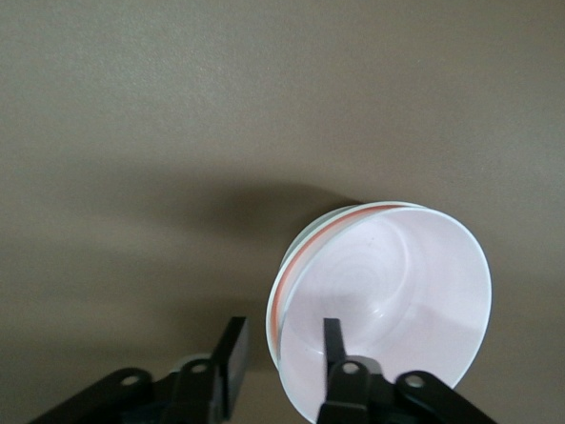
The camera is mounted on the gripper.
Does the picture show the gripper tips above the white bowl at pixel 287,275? no
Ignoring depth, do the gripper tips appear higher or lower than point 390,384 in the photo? higher
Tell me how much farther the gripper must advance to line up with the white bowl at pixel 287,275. 0.8 cm
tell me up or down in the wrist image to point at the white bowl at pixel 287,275 up
